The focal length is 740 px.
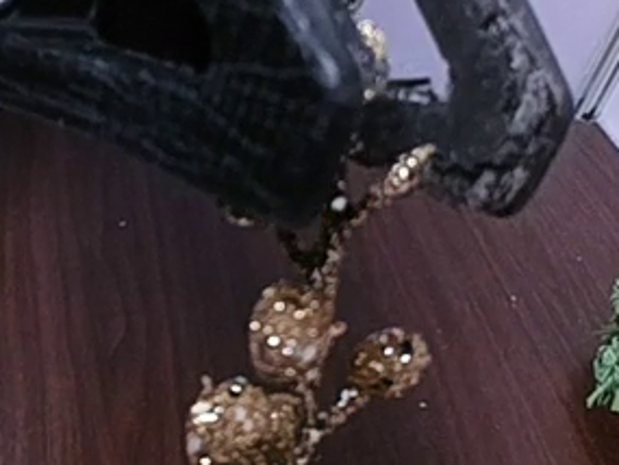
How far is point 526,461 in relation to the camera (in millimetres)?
475

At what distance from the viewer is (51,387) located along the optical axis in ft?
1.34

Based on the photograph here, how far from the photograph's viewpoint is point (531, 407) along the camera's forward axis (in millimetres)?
512

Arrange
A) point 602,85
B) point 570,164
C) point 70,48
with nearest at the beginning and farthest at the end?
1. point 70,48
2. point 570,164
3. point 602,85

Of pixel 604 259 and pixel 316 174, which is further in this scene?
pixel 604 259

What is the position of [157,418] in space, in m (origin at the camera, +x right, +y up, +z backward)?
(-0.088, -0.110, -0.419)

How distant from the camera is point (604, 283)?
646mm

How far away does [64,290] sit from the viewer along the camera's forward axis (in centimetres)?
46.3

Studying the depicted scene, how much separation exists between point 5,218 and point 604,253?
53.7 centimetres

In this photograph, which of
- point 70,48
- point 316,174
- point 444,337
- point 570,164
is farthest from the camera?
point 570,164

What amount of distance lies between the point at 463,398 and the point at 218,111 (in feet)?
1.55

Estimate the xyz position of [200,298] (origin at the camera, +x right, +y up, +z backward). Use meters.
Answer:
(-0.073, -0.045, -0.495)

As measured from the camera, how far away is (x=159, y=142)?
7.0cm

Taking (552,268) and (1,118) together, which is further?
(552,268)

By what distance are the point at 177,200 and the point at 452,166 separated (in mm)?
493

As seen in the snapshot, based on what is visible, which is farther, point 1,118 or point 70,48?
point 1,118

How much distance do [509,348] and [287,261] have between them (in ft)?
0.60

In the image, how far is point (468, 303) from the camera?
574mm

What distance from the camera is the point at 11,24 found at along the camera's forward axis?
0.09 metres

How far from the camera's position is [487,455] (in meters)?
0.47

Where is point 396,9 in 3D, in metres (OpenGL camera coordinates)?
(0.090, 0.225, -0.724)

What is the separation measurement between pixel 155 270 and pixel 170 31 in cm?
41.6
